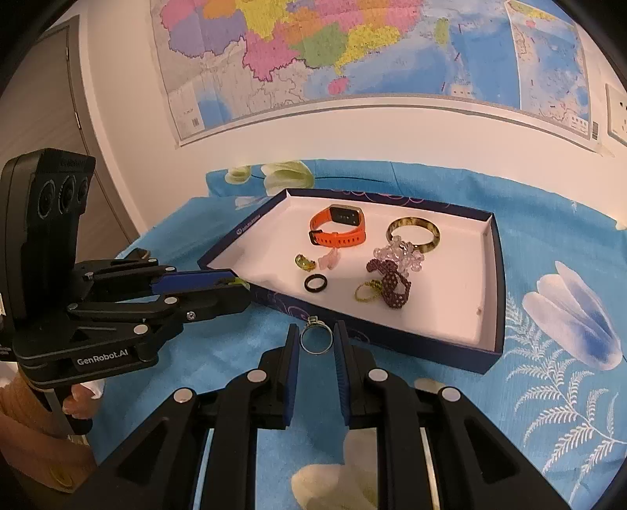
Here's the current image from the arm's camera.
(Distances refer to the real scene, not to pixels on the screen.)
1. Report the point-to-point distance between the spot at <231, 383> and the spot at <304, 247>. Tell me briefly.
Approximately 22.0 cm.
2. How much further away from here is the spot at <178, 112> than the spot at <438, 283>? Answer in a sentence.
My estimate is 26.6 cm.
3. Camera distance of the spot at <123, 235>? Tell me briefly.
Roughly 101.8 cm from the viewpoint.
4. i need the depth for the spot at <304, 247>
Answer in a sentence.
Its depth is about 28.2 cm.
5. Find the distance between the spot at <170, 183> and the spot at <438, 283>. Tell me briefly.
About 86.9 cm.
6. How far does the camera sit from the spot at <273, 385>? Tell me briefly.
7.8 cm from the camera.
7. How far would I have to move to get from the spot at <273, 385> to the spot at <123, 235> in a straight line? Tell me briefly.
Somewhere around 143.2 cm.
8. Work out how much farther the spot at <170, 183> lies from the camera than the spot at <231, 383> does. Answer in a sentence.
That's about 63.3 cm.
